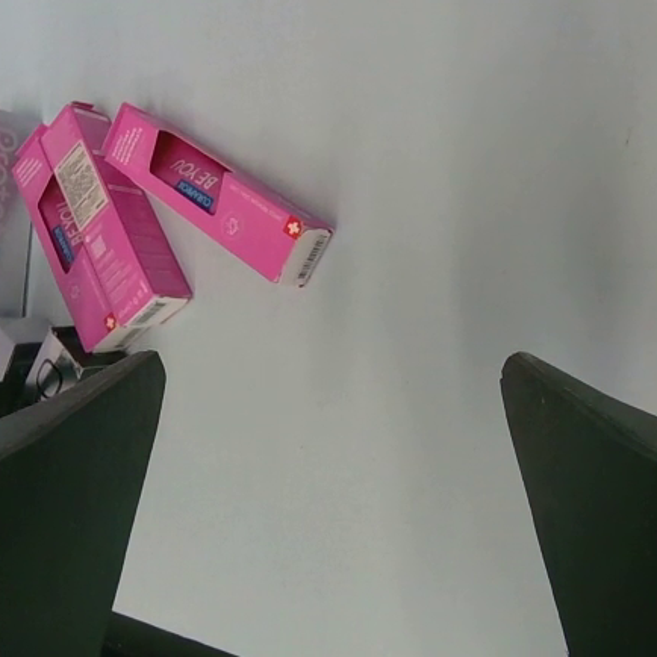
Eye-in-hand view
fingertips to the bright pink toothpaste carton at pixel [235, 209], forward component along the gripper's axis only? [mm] Roughly 161 mm.
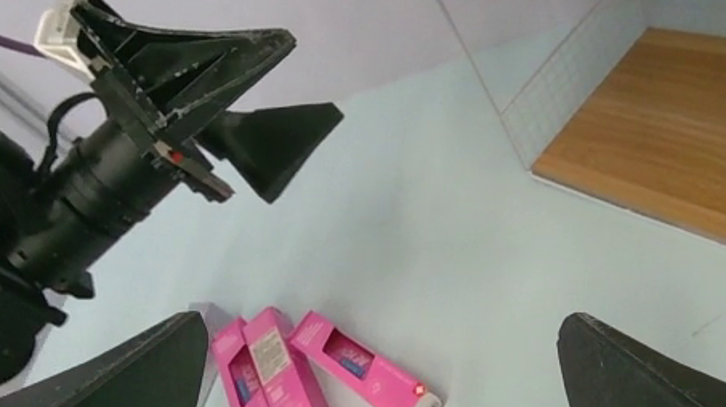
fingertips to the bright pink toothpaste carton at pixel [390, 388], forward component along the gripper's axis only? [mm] Roughly 147 mm.
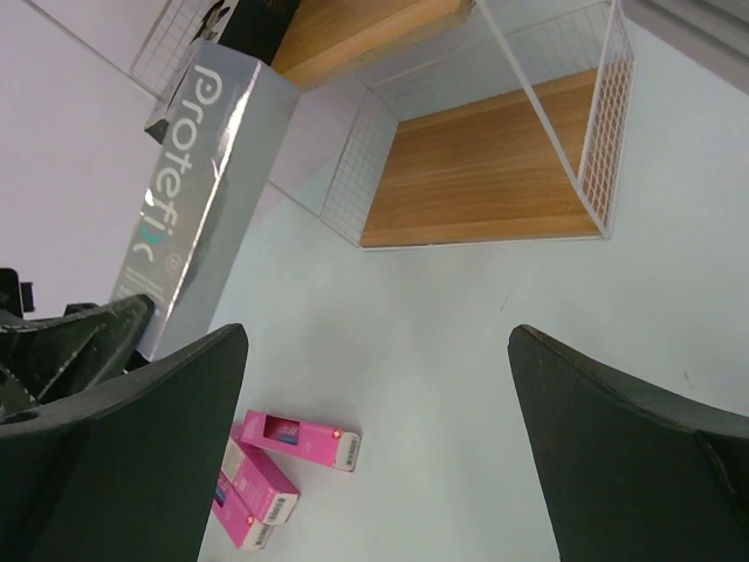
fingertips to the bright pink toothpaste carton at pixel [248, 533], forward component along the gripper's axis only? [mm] Roughly 14 mm.
